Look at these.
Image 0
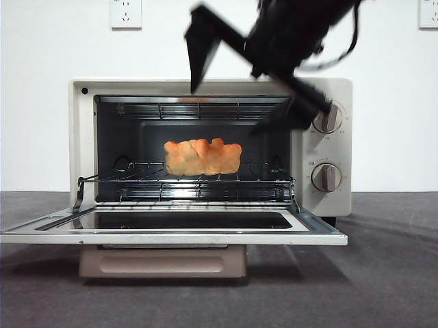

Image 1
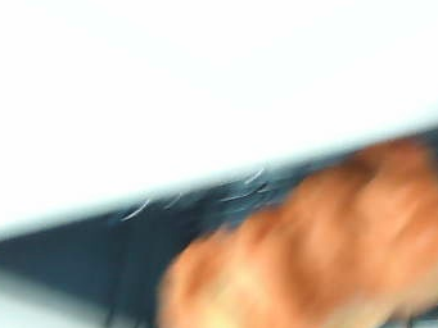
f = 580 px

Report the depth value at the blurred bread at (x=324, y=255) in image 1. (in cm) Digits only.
15.7

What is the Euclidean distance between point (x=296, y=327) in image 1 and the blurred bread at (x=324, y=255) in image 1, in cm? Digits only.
2.3

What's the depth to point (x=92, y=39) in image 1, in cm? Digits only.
13.4

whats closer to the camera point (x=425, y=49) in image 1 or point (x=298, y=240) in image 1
point (x=425, y=49) in image 1

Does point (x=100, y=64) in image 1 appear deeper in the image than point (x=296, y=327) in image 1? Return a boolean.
false

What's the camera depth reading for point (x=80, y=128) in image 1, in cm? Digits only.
13.6

